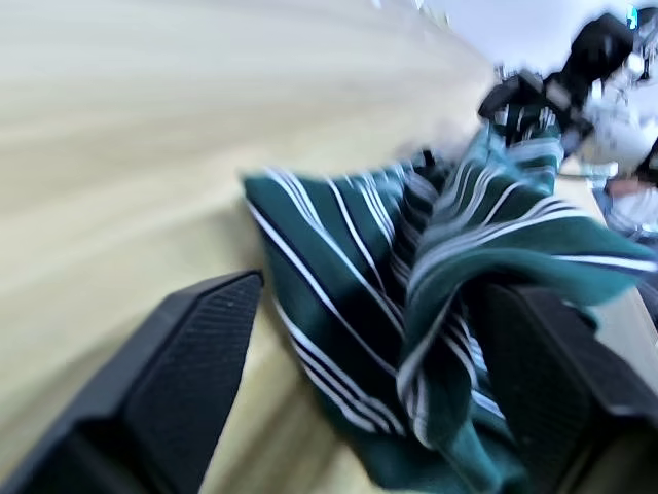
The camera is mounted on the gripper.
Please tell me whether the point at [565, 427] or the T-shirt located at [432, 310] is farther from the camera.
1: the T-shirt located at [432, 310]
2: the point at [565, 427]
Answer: 1: the T-shirt located at [432, 310]
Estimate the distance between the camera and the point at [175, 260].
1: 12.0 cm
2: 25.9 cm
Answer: 1: 12.0 cm
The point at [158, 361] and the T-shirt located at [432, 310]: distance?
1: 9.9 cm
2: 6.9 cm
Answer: 2: 6.9 cm
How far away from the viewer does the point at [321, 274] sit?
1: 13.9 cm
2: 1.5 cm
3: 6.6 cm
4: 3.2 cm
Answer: 1: 13.9 cm
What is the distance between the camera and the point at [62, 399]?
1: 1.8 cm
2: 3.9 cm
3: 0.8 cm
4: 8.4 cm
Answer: 4: 8.4 cm
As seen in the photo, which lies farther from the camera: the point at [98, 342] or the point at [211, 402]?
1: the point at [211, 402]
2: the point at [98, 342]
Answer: 2: the point at [98, 342]
